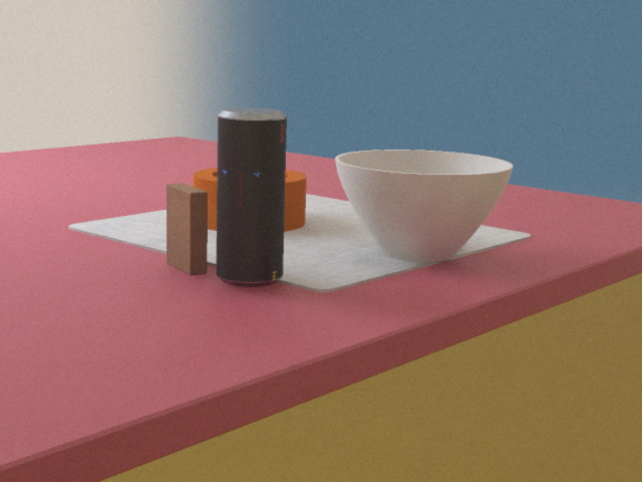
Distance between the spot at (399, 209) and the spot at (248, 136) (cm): 16
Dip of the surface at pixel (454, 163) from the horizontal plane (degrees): 76
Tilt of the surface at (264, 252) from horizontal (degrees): 90
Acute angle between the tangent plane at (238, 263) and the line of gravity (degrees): 0
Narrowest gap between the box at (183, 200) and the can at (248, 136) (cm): 2
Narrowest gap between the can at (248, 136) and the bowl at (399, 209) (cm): 8
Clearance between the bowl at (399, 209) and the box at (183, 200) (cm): 12
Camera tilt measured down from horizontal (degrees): 12
